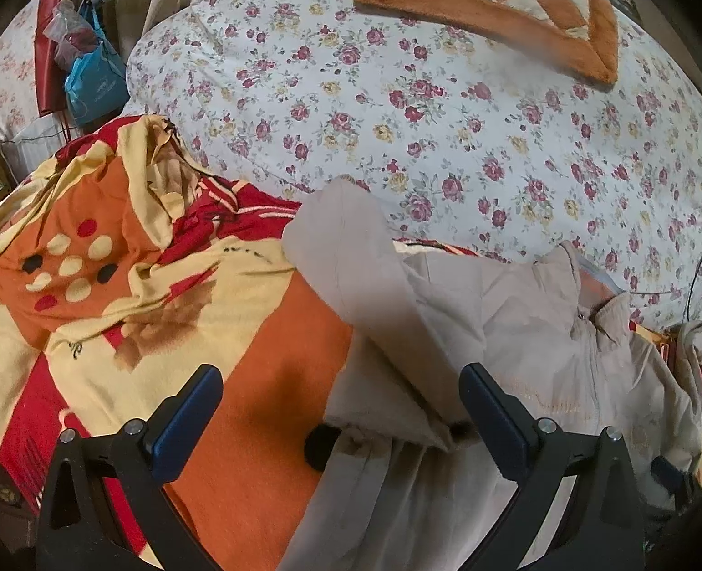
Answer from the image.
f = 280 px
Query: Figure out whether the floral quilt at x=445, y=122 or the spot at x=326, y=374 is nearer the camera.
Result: spot at x=326, y=374
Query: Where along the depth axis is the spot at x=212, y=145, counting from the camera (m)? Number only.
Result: 0.349
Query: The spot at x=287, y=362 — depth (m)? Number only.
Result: 0.195
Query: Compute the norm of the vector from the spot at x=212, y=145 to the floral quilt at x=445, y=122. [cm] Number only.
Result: 33.0
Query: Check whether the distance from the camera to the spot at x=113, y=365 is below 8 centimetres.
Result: no
